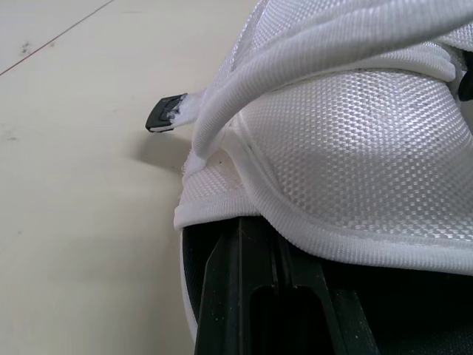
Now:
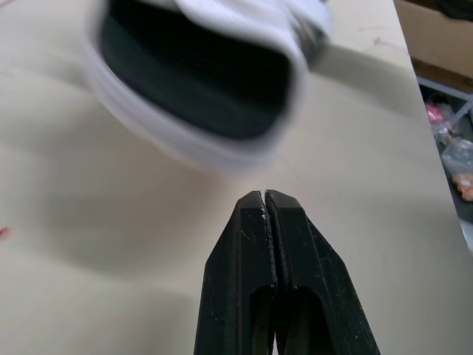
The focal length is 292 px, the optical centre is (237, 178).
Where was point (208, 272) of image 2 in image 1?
on the gripper
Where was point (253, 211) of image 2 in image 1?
on the gripper
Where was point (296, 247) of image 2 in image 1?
on the gripper
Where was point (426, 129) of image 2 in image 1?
out of view
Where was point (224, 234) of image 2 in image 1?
on the gripper
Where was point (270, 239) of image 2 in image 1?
on the gripper
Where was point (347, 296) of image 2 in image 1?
on the gripper
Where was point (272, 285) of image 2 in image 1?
on the gripper
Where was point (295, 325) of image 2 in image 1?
on the gripper
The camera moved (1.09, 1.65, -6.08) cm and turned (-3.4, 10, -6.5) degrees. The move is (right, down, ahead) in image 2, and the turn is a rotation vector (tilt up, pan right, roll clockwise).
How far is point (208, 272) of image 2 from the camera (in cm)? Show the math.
Match in image 1: it moves with the camera, so can't triangulate
Depth ≈ 6.7 cm
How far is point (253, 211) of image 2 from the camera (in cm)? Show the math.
Match in image 1: it moves with the camera, so can't triangulate
Depth ≈ 7.6 cm
